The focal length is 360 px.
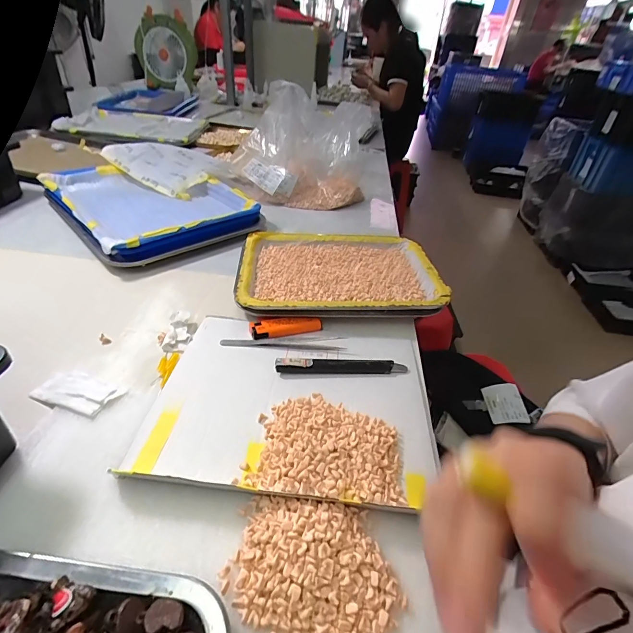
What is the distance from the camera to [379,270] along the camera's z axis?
0.501 meters

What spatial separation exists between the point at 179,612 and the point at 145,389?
190 mm

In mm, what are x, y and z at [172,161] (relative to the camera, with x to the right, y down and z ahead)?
(-285, -307, 710)

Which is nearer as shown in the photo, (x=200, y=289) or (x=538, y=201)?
(x=200, y=289)

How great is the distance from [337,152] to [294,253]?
0.282 metres

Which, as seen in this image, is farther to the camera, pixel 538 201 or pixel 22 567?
pixel 538 201

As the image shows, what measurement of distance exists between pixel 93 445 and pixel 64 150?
856 millimetres

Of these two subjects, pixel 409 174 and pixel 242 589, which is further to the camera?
pixel 409 174

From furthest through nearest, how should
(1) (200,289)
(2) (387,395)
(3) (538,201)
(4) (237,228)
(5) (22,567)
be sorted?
(3) (538,201), (4) (237,228), (1) (200,289), (2) (387,395), (5) (22,567)

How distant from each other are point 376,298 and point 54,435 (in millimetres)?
343

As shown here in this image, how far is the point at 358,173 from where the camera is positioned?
0.755 m

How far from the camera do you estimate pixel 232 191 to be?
0.635 meters

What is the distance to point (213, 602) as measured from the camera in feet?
0.663

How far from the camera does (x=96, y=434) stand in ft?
0.967

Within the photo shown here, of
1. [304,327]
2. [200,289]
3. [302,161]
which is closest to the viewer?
[304,327]

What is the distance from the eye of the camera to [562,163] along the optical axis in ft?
7.478

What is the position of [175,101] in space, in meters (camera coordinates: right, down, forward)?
(-0.478, -0.727, 1.216)

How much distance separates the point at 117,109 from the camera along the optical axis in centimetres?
106.3

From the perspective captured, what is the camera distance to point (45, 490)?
0.258 m

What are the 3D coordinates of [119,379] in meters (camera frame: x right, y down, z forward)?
(-0.186, 0.059, 0.340)

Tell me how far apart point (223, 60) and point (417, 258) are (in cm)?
123.5

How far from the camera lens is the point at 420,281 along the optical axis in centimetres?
47.5

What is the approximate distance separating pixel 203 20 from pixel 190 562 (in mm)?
2915
